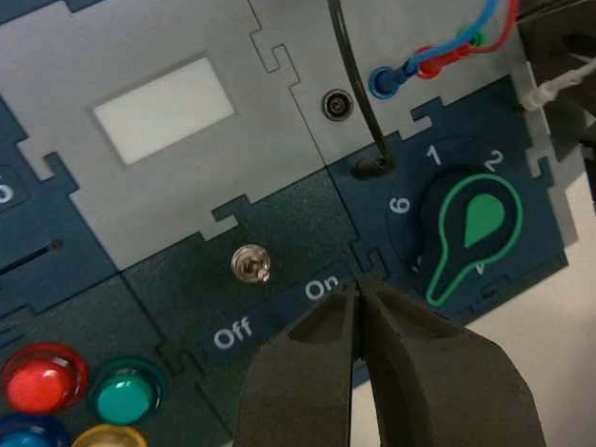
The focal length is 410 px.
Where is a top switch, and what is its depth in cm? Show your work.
Pixel: (251, 263)
Endpoints: (230, 264), (269, 264)
Span in the image = 269 - 230 = 39 px
Actual span: about 1.7 cm
Depth = focal length * actual span / span in the image = 410 * 1.7 / 39 = 17.9 cm
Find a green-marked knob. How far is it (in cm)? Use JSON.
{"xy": [470, 229], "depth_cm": 18.3}
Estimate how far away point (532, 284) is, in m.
0.221
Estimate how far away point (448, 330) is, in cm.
9.2
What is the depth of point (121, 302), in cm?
17.7
